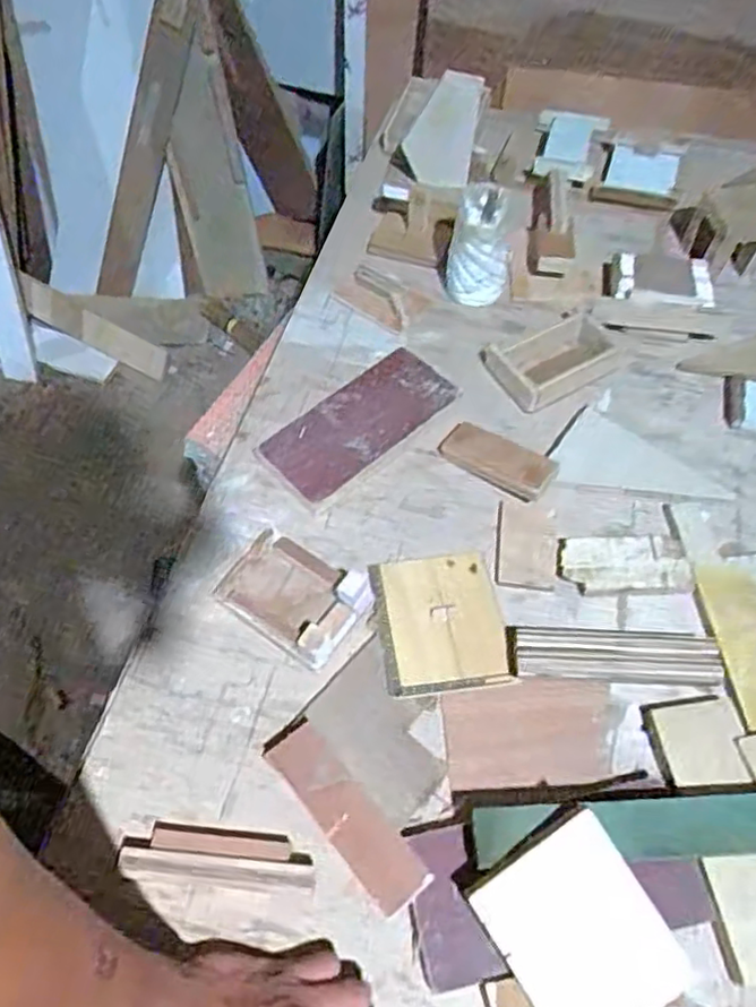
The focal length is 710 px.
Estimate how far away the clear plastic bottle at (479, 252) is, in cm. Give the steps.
Endpoints: (488, 183), (471, 308)
True size ≈ 13.4 cm
Size in the image = √((488 - 471)² + (308 - 183)²) = 126 px
Depth = focal length × true size / size in the image = 710 × 13.4 / 126 = 75.5 cm
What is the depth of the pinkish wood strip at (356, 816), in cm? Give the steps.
Endpoints: (282, 730), (411, 900)
True size ≈ 14.6 cm
Size in the image = √((411 - 282)² + (900 - 730)²) = 213 px
Depth = focal length × true size / size in the image = 710 × 14.6 / 213 = 48.7 cm
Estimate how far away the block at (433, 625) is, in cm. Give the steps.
Endpoints: (429, 557), (450, 691)
True size ≈ 11.1 cm
Size in the image = √((450 - 429)² + (691 - 557)²) = 136 px
Depth = focal length × true size / size in the image = 710 × 11.1 / 136 = 57.9 cm
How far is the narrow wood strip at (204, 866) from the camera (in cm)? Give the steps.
Endpoints: (118, 861), (314, 875)
True size ≈ 13.4 cm
Size in the image = √((314 - 118)² + (875 - 861)²) = 196 px
Depth = focal length × true size / size in the image = 710 × 13.4 / 196 = 48.5 cm
